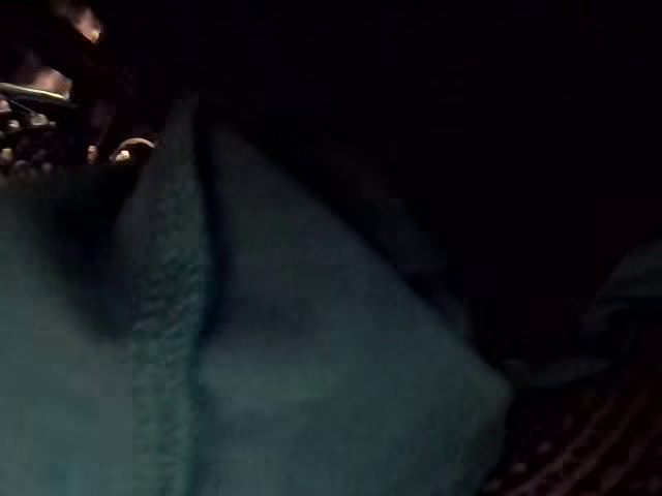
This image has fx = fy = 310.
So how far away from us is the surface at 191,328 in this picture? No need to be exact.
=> about 5 centimeters
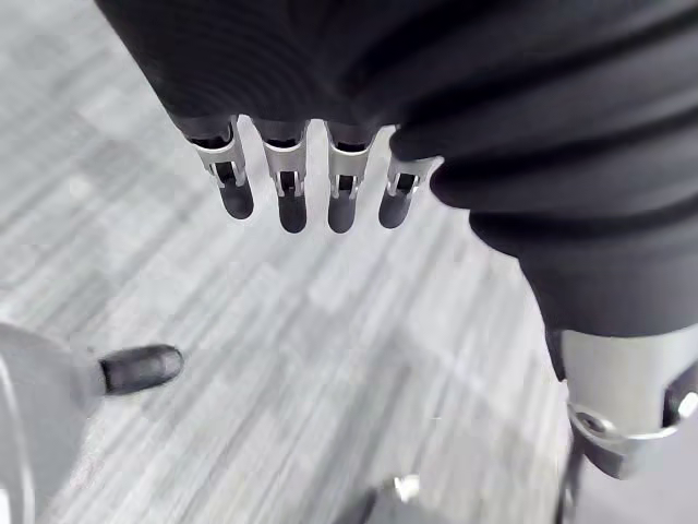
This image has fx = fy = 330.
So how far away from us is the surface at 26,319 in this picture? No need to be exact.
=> about 48 centimeters
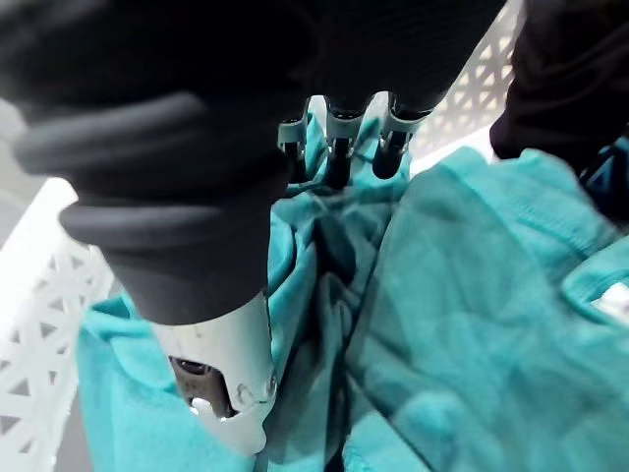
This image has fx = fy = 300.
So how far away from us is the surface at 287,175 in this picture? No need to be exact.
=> about 6 centimeters
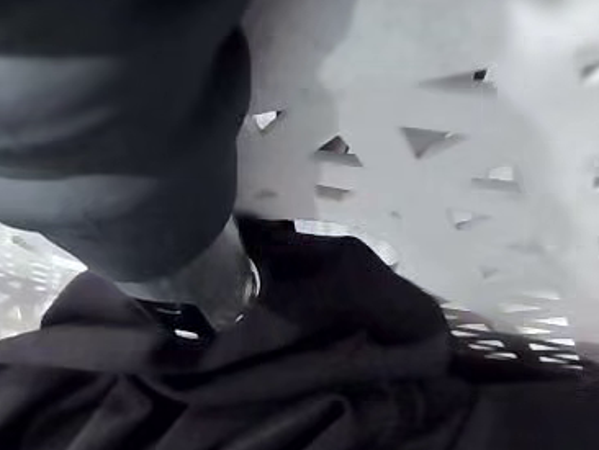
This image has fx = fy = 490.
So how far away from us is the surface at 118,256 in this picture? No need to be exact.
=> about 7 centimeters
